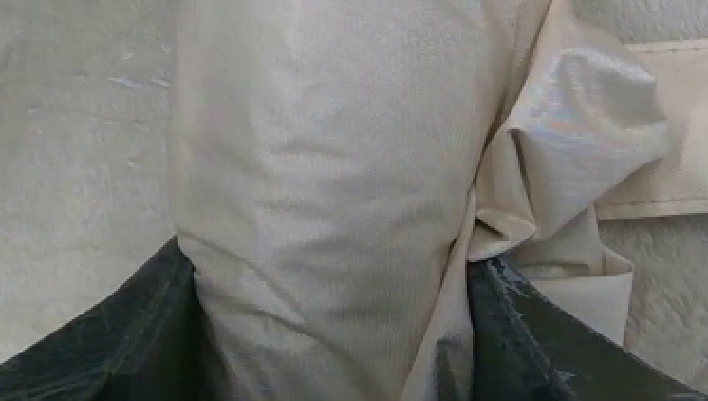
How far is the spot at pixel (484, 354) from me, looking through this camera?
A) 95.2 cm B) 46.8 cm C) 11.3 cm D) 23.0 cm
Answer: C
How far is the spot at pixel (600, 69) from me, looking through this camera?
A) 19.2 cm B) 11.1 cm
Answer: B
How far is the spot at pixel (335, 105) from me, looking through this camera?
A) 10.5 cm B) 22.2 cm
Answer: A
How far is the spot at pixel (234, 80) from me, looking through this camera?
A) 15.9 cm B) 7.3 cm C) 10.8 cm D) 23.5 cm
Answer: C
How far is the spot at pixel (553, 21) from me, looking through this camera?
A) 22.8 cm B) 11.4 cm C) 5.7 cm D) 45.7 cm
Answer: B
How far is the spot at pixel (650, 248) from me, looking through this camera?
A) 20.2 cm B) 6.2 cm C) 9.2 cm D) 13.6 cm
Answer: D
